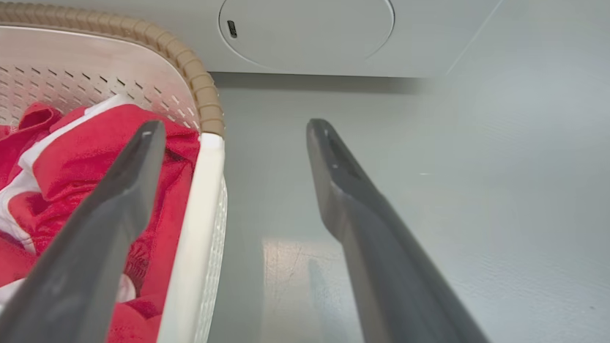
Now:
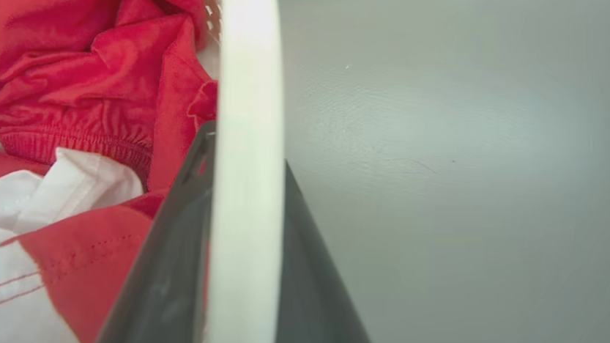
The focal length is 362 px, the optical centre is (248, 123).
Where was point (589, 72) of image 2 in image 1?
[490, 214]
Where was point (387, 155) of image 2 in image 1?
[338, 277]
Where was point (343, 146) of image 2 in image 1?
[303, 267]
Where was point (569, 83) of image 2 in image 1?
[476, 223]
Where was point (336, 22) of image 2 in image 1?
[298, 167]
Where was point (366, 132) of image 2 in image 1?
[321, 256]
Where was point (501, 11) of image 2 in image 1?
[419, 166]
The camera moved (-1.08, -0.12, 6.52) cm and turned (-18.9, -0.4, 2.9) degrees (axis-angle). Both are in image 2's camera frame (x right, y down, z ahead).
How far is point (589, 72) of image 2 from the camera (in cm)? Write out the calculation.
In image 1: (490, 214)
Lens distortion: too large to triangulate
Depth by eye ≈ 18.6 cm
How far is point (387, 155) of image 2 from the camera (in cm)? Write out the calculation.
In image 1: (338, 277)
Lens distortion: small
Corrected for the turn = (338, 277) rotated by (18.9, 0.4, -2.9) degrees = (338, 145)
Parallax in x = 338 - 387 = -49 px
Pixels from centre = 338 - 248 = 90 px
Depth = (focal length * move right - pixels from centre * move ahead) / parallax = (362 * (-1.08) - 90 * 6.52) / (-49) = (-390.96 - 586.8) / (-49) = -977.76 / (-49) = 20.0 cm
